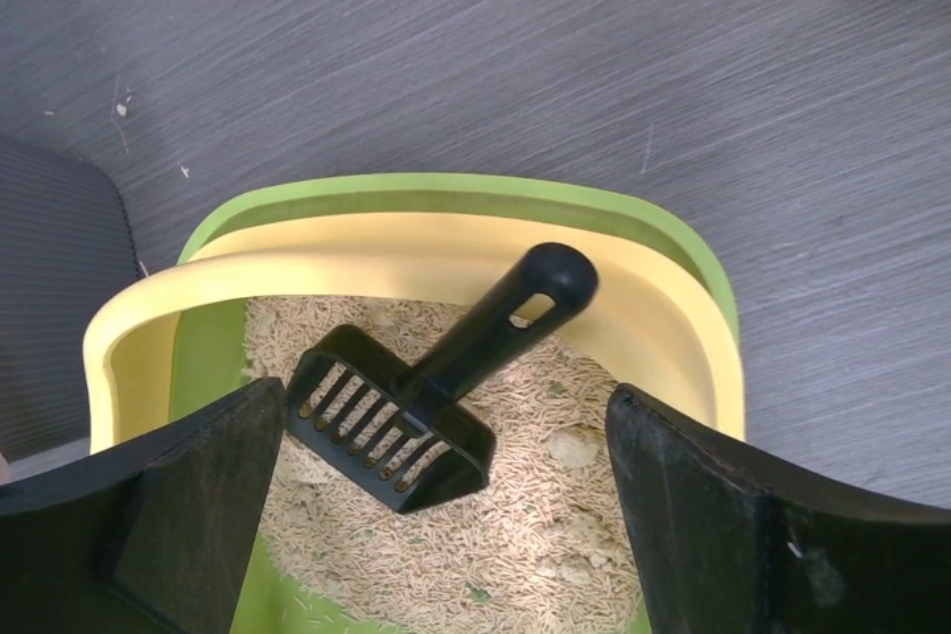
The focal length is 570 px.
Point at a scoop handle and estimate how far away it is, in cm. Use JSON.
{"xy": [485, 342], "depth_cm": 17.8}
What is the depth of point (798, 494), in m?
0.075
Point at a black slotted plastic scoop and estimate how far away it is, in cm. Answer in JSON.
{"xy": [379, 416], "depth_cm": 25.6}
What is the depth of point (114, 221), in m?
0.382
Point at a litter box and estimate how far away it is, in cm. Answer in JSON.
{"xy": [161, 344], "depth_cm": 26.2}
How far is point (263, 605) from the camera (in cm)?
35.5
